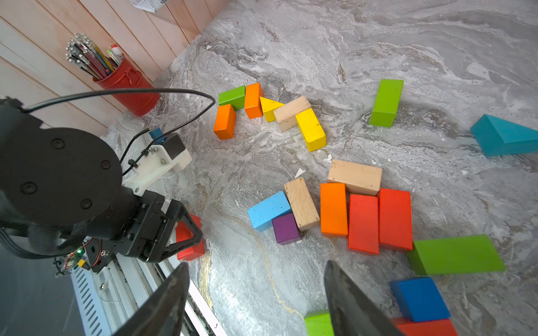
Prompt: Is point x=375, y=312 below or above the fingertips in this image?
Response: below

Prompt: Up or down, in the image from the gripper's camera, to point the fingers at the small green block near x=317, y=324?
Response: down

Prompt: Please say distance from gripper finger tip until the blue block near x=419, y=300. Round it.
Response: around 18 centimeters

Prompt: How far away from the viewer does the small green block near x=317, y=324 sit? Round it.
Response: around 19 centimeters

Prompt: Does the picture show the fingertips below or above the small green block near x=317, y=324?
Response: above

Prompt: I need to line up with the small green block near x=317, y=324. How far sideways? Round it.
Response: 6 centimeters to the right

